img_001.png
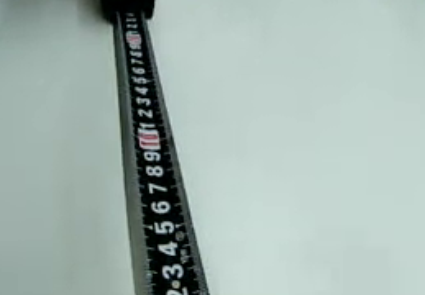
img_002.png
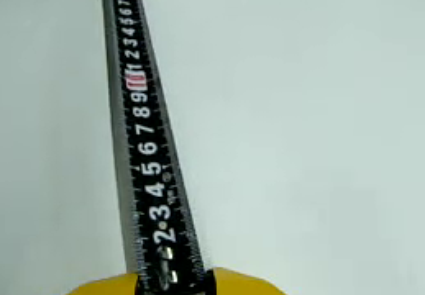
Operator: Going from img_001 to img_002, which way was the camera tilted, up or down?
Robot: Down
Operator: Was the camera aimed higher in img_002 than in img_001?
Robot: No
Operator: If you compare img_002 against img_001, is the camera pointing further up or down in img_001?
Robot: Up
